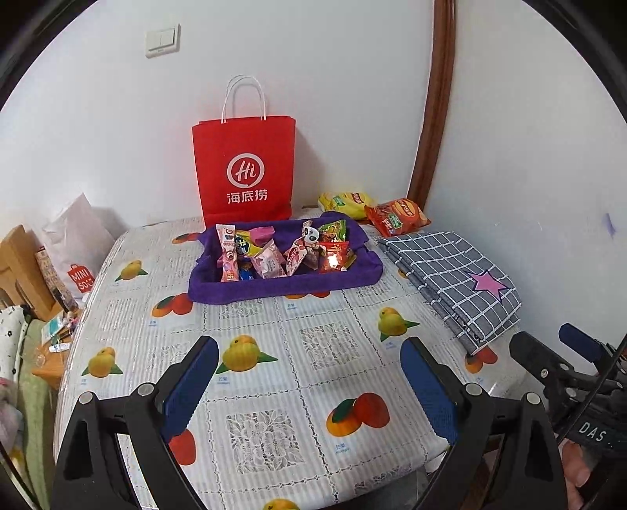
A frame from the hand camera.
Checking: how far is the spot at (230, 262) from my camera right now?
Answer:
40.8cm
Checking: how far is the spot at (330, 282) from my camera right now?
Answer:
42.2cm
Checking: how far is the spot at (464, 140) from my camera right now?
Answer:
53.5cm
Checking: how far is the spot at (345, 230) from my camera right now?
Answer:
51.0cm
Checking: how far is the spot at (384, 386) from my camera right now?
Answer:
29.0cm
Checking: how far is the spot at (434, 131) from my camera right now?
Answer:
61.5cm
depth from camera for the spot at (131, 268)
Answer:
43.6cm
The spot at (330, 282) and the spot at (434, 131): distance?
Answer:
63.9cm
